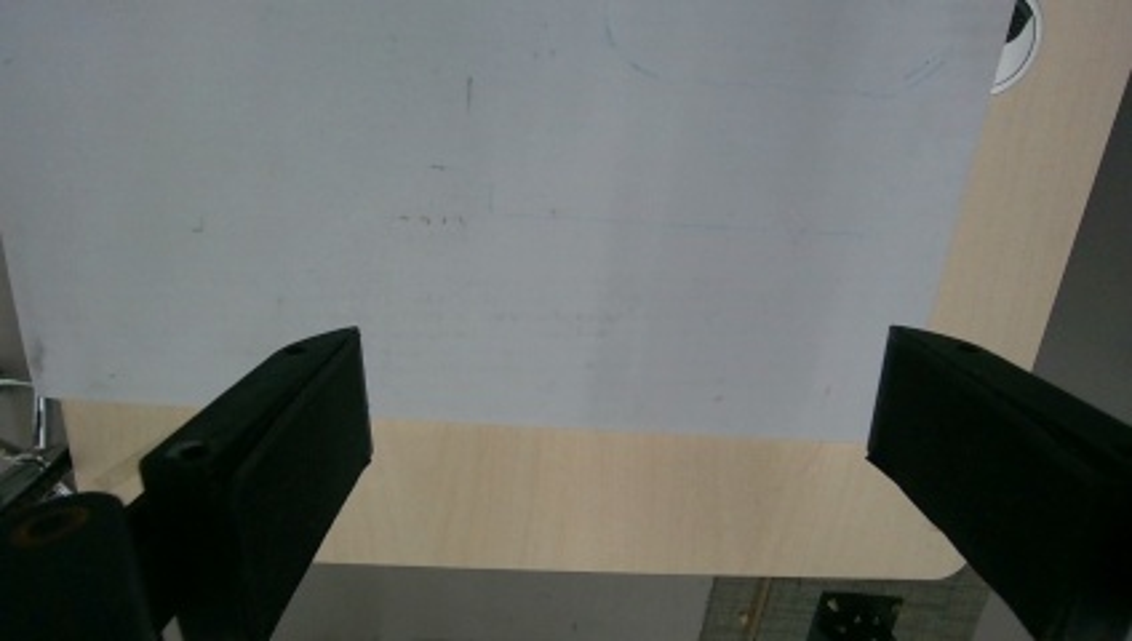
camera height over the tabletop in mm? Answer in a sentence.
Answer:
The camera is 331 millimeters above the tabletop.
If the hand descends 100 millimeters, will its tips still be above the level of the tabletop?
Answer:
yes
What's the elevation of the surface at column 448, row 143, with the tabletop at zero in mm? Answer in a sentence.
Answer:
Relative to the tabletop, the height of the surface at column 448, row 143 is 23 millimeters.
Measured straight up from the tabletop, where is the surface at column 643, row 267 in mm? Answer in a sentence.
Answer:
Relative to the tabletop, the height of the surface at column 643, row 267 is 22 millimeters.
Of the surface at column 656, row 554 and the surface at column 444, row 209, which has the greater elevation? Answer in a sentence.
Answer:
The one that's higher is the surface at column 444, row 209.
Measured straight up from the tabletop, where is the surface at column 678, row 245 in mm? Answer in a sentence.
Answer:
The surface at column 678, row 245 is 23 millimeters above the tabletop.
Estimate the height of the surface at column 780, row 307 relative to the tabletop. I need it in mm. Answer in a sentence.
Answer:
Measured up from the tabletop, the surface at column 780, row 307 is at 22 millimeters.
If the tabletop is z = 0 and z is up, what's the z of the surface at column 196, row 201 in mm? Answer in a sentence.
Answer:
Measured up from the tabletop, the surface at column 196, row 201 is at 19 millimeters.
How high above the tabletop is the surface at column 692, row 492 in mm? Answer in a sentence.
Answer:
Relative to the tabletop, the height of the surface at column 692, row 492 is 0 millimeters.
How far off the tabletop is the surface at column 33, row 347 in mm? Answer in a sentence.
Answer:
The surface at column 33, row 347 is 17 millimeters above the tabletop.
